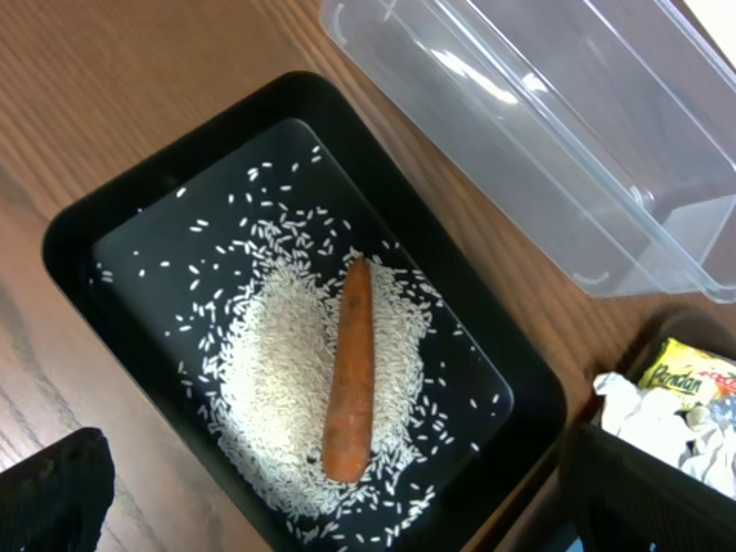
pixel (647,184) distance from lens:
41 cm
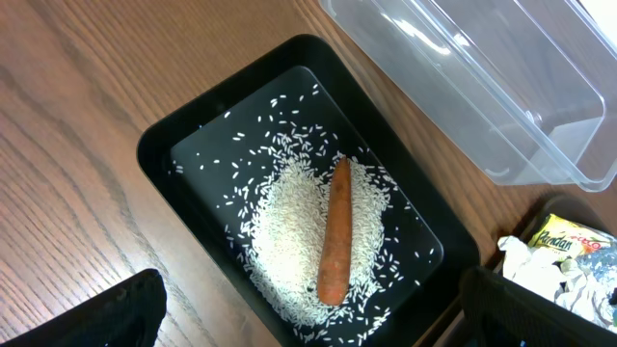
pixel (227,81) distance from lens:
25 cm
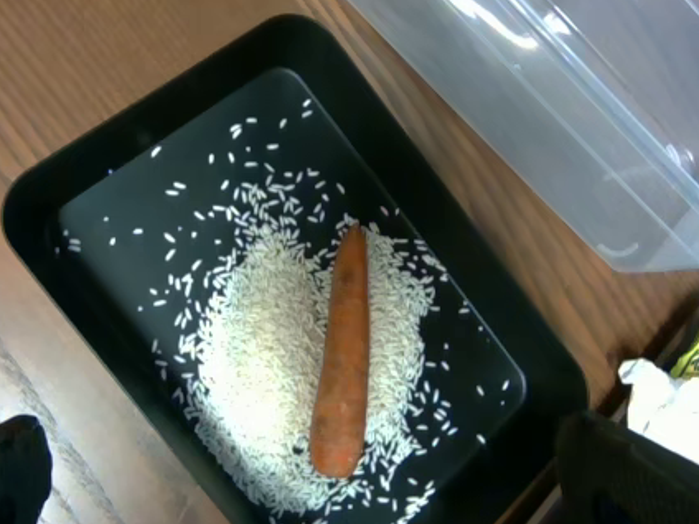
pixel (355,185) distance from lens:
31 cm
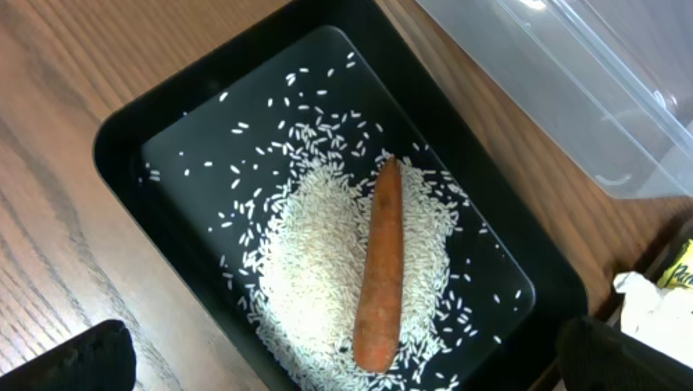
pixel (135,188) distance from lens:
26 cm
